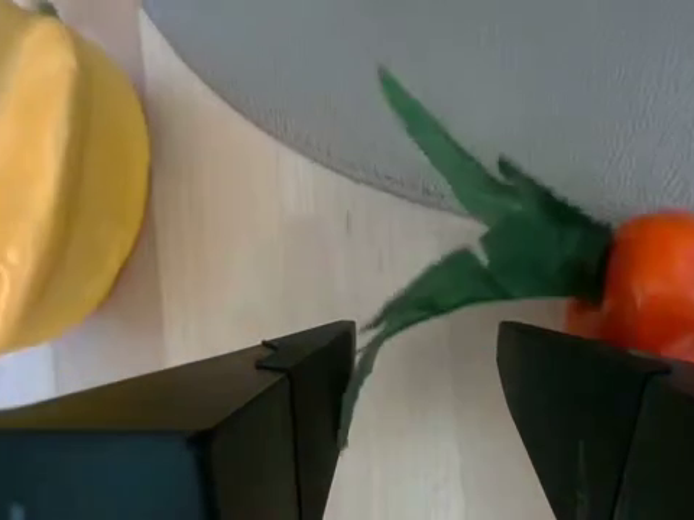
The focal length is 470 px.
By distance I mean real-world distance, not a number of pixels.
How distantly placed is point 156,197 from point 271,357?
13.1 cm

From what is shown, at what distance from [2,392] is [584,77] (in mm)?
240

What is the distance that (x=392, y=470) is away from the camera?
0.463ft

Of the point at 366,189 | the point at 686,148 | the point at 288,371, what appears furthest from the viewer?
the point at 366,189

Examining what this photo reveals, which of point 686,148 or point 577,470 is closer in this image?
point 577,470

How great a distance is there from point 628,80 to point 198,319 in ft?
0.505

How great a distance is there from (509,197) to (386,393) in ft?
0.228

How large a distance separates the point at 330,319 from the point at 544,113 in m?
0.090

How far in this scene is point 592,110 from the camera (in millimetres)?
125

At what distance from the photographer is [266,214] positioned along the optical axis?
6.39 inches

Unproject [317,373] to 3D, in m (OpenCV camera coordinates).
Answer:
(-0.004, 0.017, 0.072)

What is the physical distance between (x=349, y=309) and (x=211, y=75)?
0.099 metres

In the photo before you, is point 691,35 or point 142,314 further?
point 142,314

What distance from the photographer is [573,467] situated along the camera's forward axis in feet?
0.241

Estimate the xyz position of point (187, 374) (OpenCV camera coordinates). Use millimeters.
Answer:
(-19, 14, 59)

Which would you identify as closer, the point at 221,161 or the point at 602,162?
the point at 602,162

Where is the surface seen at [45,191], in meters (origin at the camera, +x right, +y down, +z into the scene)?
(-0.077, -0.018, 0.127)

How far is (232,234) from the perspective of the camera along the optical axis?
16.6 centimetres

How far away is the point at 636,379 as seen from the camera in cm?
5.9

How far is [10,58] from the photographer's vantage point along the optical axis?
129 mm

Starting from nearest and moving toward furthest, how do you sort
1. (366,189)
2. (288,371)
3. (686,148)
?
(288,371)
(686,148)
(366,189)

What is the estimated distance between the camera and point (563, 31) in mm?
130

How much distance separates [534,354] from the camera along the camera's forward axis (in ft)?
0.284
